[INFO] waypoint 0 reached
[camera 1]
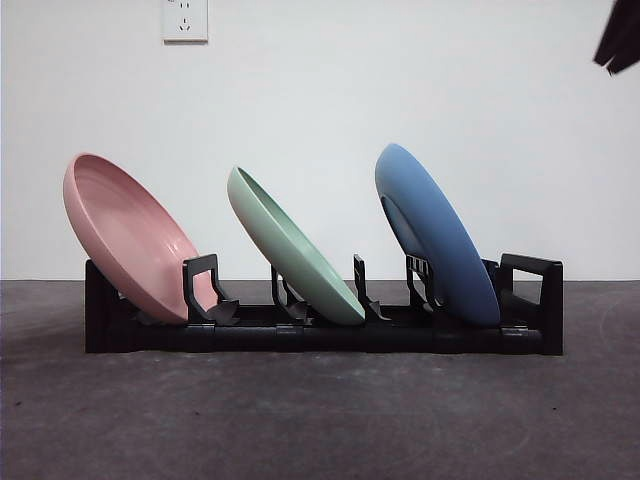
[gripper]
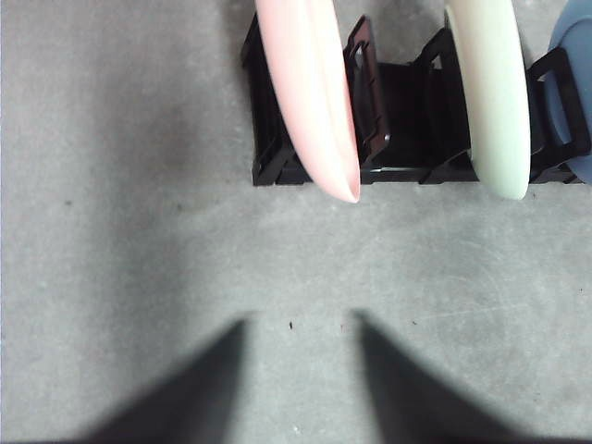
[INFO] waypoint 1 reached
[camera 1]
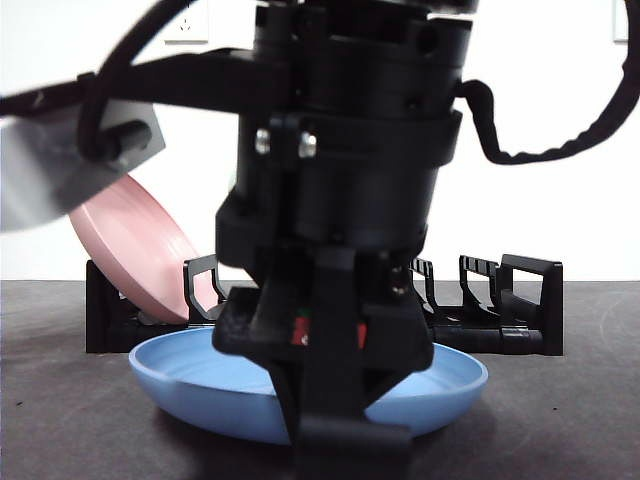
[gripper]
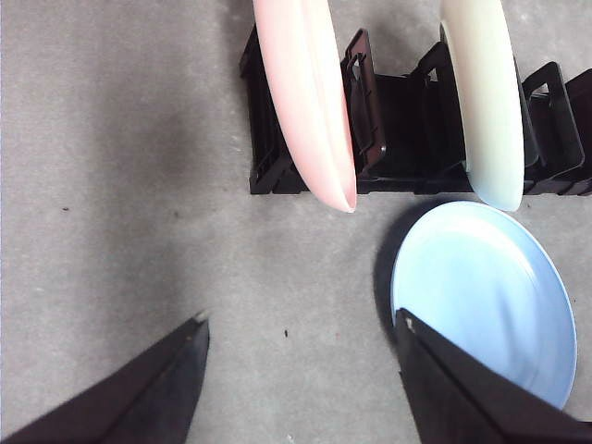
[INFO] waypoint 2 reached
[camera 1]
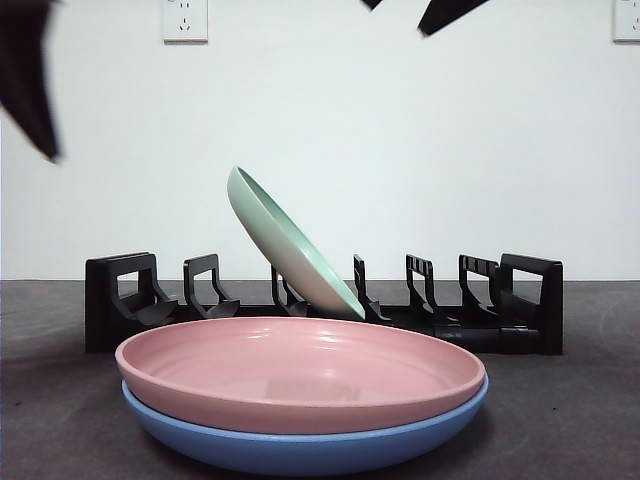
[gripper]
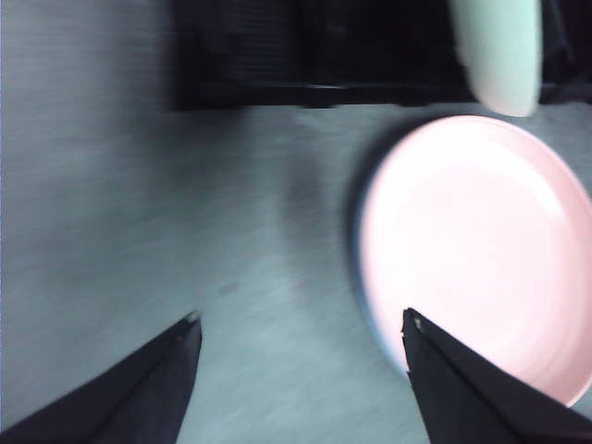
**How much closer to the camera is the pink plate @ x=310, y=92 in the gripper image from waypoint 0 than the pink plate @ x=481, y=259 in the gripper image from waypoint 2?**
0.079 m.

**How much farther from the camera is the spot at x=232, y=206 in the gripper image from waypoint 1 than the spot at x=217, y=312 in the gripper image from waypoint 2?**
0.086 m.

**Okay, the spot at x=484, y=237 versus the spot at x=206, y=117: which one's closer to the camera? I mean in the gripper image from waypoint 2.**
The spot at x=206, y=117.

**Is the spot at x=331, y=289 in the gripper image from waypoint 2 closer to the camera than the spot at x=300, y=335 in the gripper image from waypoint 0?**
Yes.

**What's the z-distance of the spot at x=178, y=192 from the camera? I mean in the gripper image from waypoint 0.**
0.320 m.

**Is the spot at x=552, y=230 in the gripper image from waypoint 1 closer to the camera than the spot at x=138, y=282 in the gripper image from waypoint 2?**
No.

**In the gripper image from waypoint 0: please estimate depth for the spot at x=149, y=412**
0.077 m.

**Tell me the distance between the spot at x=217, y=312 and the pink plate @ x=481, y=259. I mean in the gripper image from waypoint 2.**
0.191 m.

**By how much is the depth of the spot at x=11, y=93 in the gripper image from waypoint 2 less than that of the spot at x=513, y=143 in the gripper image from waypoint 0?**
0.045 m.

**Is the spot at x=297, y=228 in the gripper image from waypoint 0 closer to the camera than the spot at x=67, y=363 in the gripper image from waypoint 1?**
No.

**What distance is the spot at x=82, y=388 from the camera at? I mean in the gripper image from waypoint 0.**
0.268 m.

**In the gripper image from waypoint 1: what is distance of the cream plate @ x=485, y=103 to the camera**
0.275 m.

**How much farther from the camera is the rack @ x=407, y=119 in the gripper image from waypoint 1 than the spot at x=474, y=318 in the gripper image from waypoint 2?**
0.112 m.

